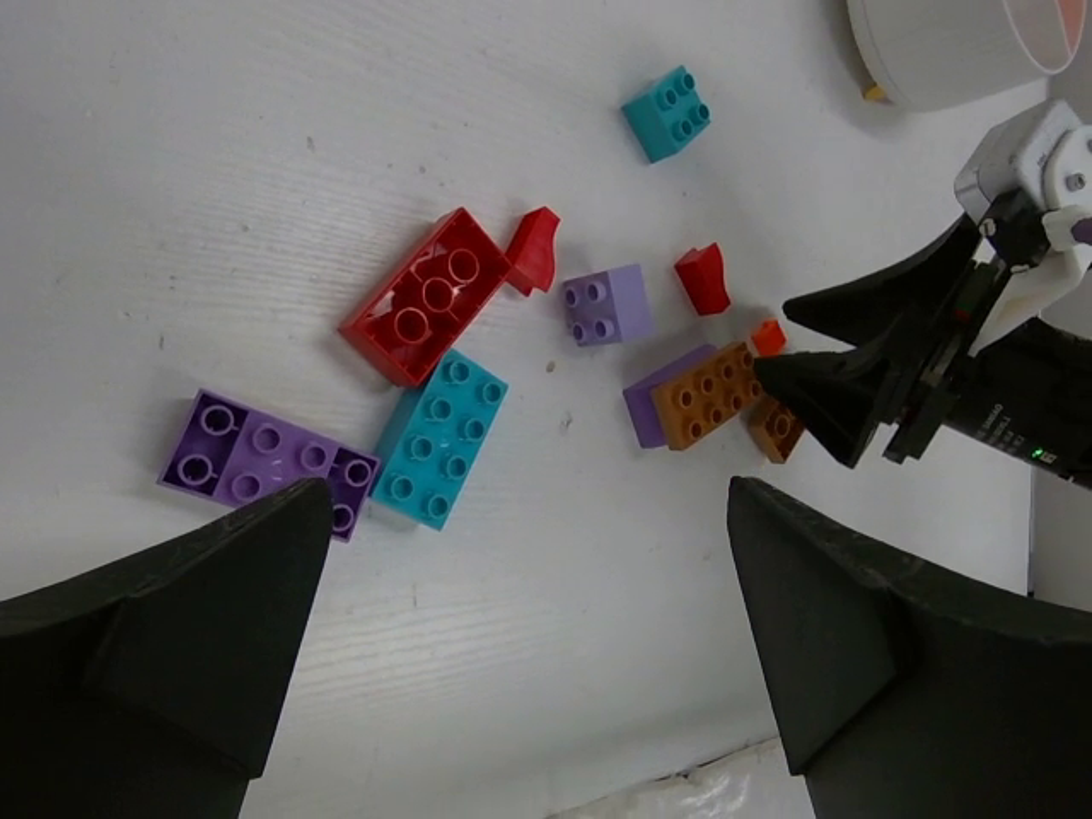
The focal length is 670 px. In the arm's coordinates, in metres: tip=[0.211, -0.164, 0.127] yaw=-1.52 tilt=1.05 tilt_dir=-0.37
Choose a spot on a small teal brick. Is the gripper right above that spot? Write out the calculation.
Small teal brick: at (666, 113)
Going straight down, the gripper lands at: (364, 473)
Gap right in the image ≈ 0.145 m
Gap up in the image ≈ 0.166 m
Image right, in the arm's axes = (cos(yaw), sin(yaw)) = (cos(-1.52), sin(-1.52)) = (0.051, -0.999)
Image up, in the arm's axes = (-sin(yaw), cos(yaw)) = (0.999, 0.051)
Move = gap right × image right + gap up × image up = 0.145 × (0.051, -0.999) + 0.166 × (0.999, 0.051) = (0.173, -0.136) m
Goal = tip + move = (0.211, -0.164) + (0.173, -0.136) = (0.384, -0.300) m
Length of the move = √(0.173² + (-0.136)²) = 0.220 m
Lined up (within 0.02 m)? 0.220 ≥ 0.02, so no
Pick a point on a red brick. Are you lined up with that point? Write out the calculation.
Red brick: at (429, 296)
Going straight down, the gripper lands at: (364, 473)
Gap right in the image ≈ 0.026 m
Gap up in the image ≈ 0.066 m
Image right, in the arm's axes = (cos(yaw), sin(yaw)) = (cos(-1.52), sin(-1.52)) = (0.051, -0.999)
Image up, in the arm's axes = (-sin(yaw), cos(yaw)) = (0.999, 0.051)
Move = gap right × image right + gap up × image up = 0.026 × (0.051, -0.999) + 0.066 × (0.999, 0.051) = (0.067, -0.023) m
Goal = tip + move = (0.211, -0.164) + (0.067, -0.023) = (0.278, -0.187) m
Length of the move = √(0.067² + (-0.023)²) = 0.071 m
Lined up (within 0.02 m)? 0.071 ≥ 0.02, so no
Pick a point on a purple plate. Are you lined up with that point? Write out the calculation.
Purple plate: at (267, 459)
Going straight down, the gripper lands at: (364, 473)
Gap right in the image ≈ -0.032 m
Gap up in the image ≈ 0.005 m
Image right, in the arm's axes = (cos(yaw), sin(yaw)) = (cos(-1.52), sin(-1.52)) = (0.051, -0.999)
Image up, in the arm's axes = (-sin(yaw), cos(yaw)) = (0.999, 0.051)
Move = gap right × image right + gap up × image up = -0.032 × (0.051, -0.999) + 0.005 × (0.999, 0.051) = (0.003, 0.032) m
Goal = tip + move = (0.211, -0.164) + (0.003, 0.032) = (0.214, -0.132) m
Length of the move = √(0.003² + 0.032²) = 0.032 m
Lined up (within 0.02 m)? 0.032 ≥ 0.02, so no
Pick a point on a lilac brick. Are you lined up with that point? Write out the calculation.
Lilac brick: at (606, 306)
Going straight down, the gripper lands at: (364, 473)
Gap right in the image ≈ 0.104 m
Gap up in the image ≈ 0.068 m
Image right, in the arm's axes = (cos(yaw), sin(yaw)) = (cos(-1.52), sin(-1.52)) = (0.051, -0.999)
Image up, in the arm's axes = (-sin(yaw), cos(yaw)) = (0.999, 0.051)
Move = gap right × image right + gap up × image up = 0.104 × (0.051, -0.999) + 0.068 × (0.999, 0.051) = (0.073, -0.100) m
Goal = tip + move = (0.211, -0.164) + (0.073, -0.100) = (0.284, -0.264) m
Length of the move = √(0.073² + (-0.100)²) = 0.124 m
Lined up (within 0.02 m)? 0.124 ≥ 0.02, so no
